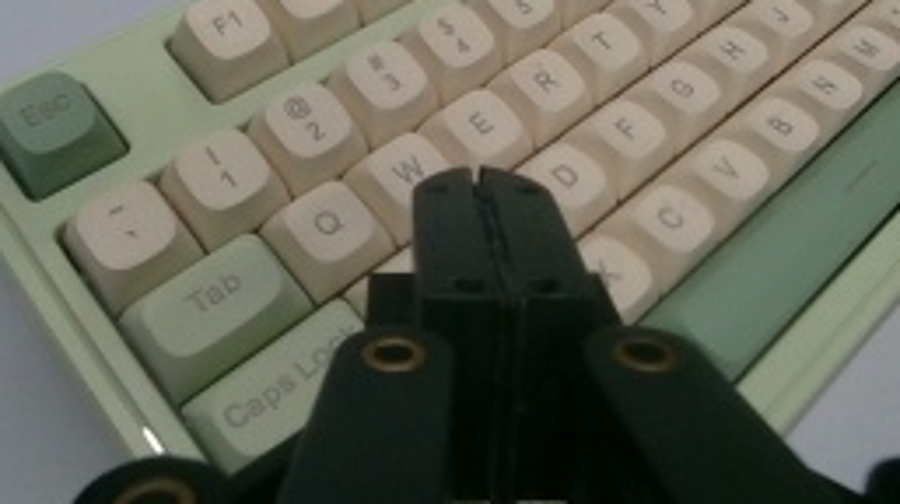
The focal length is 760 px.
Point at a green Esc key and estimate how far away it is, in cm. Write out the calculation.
Pixel: (57, 141)
Opposite edges: (25, 81), (77, 177)
Span in pixels = sqrt((77 - 25)**2 + (177 - 81)**2) = 109 px
Physical span ~ 1.9 cm
Distance = focal length * physical span / span in pixels = 760 * 1.9 / 109 = 13.2 cm
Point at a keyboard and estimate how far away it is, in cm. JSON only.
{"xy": [754, 8], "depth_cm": 17.9}
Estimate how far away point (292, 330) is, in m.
0.129
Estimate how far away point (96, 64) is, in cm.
15.2
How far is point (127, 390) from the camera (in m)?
0.121
